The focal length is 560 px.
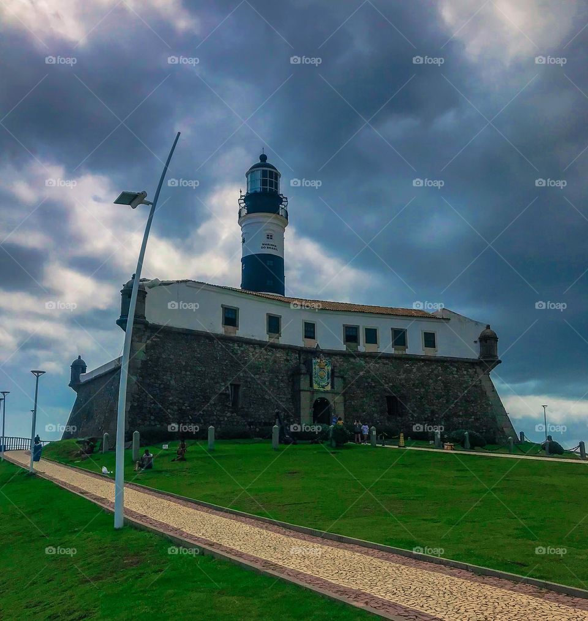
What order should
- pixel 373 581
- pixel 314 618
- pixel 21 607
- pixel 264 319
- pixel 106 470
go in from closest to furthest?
pixel 314 618, pixel 373 581, pixel 21 607, pixel 106 470, pixel 264 319

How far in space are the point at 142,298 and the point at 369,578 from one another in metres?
26.4

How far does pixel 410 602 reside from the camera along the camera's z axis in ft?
24.5

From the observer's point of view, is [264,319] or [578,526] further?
[264,319]

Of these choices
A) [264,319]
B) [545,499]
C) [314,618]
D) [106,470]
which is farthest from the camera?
[264,319]

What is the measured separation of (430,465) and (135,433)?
41.7 ft

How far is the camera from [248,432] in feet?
110

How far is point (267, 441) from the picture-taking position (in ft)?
107

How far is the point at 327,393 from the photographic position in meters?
39.3

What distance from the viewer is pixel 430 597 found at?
25.3ft

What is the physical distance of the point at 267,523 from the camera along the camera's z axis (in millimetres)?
13289

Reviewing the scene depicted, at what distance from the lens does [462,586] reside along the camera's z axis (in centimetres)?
823

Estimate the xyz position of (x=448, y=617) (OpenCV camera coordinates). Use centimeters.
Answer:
(190, 377, 689)

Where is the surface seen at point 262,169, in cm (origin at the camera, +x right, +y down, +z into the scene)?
(-270, -1205, 4800)

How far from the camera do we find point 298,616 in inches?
281

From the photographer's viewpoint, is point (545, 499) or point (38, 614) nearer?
point (38, 614)

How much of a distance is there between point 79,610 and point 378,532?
587 centimetres

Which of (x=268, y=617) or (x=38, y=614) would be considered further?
(x=38, y=614)

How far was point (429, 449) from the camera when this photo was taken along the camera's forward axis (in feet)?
94.5

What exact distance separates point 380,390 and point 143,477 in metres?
23.3

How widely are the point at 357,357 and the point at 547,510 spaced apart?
28695 millimetres

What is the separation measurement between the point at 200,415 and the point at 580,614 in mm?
28006

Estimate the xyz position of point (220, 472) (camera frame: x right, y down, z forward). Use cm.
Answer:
(-283, 620, 2153)
